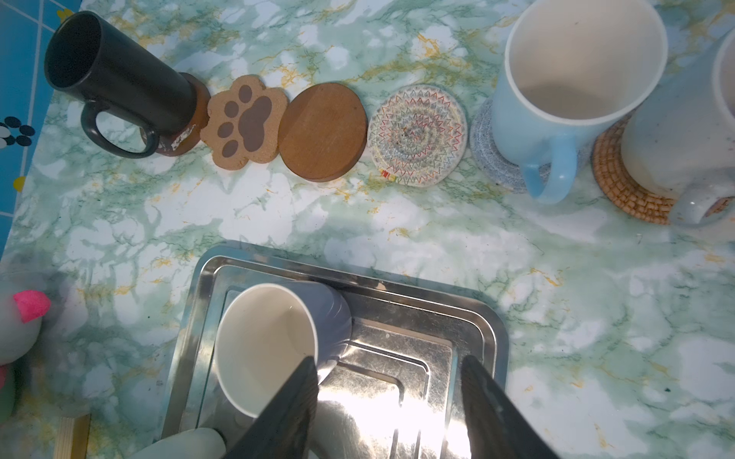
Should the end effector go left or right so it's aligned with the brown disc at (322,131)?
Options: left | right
left
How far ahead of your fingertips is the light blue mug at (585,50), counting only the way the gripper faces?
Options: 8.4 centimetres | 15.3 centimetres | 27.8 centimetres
15.3 centimetres
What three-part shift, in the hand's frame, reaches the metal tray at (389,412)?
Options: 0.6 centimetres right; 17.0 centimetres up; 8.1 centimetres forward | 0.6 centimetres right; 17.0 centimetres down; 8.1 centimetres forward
0.6 centimetres right; 17.0 centimetres down; 8.1 centimetres forward
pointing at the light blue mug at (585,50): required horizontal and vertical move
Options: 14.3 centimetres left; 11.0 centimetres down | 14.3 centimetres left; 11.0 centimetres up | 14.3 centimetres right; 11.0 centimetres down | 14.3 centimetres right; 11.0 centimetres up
14.3 centimetres right; 11.0 centimetres up
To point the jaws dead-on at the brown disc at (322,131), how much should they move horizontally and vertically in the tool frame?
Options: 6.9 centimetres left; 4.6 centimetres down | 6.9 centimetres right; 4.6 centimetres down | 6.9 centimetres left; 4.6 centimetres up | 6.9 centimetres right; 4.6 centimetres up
6.9 centimetres left; 4.6 centimetres up
